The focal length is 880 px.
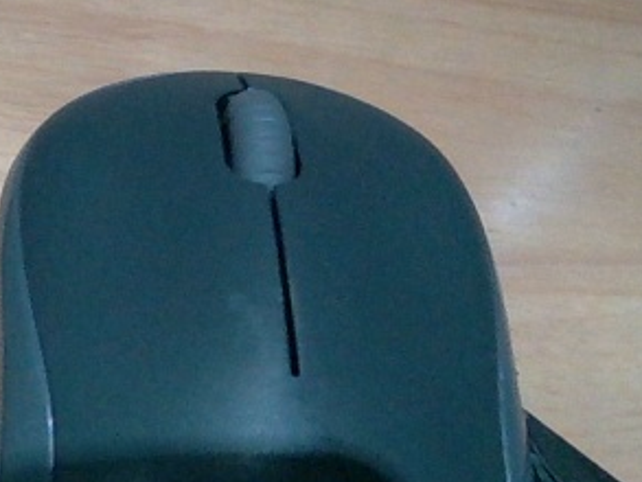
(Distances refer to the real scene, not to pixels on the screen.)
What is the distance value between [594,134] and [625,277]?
0.03 meters

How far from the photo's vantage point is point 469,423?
85mm

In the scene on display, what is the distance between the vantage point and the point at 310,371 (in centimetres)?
8.0

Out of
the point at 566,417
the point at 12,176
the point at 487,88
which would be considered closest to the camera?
the point at 12,176

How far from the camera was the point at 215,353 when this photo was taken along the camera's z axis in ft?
0.26

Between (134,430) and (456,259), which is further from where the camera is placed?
(456,259)

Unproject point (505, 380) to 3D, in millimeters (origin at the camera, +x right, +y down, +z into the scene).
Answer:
(18, 14, 91)

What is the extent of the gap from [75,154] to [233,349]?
0.03m

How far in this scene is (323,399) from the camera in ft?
0.26

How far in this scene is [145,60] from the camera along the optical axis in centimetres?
15.5

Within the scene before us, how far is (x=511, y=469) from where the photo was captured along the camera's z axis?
0.281ft

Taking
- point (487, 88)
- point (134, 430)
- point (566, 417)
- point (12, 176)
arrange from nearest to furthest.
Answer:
point (134, 430), point (12, 176), point (566, 417), point (487, 88)

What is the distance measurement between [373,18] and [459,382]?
0.364 feet

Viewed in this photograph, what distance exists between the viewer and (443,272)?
9.5 centimetres

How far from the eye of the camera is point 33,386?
3.03 inches

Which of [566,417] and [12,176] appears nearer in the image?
[12,176]

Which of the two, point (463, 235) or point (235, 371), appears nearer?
point (235, 371)

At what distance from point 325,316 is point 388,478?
0.63 inches

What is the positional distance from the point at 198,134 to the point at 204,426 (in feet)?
0.12

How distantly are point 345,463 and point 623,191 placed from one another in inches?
4.39

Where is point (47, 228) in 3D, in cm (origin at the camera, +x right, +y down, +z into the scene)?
(-2.8, -0.1, 8.7)

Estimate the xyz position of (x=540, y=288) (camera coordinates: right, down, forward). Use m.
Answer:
(0.035, 0.008, 0.149)

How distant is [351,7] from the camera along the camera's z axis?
181mm
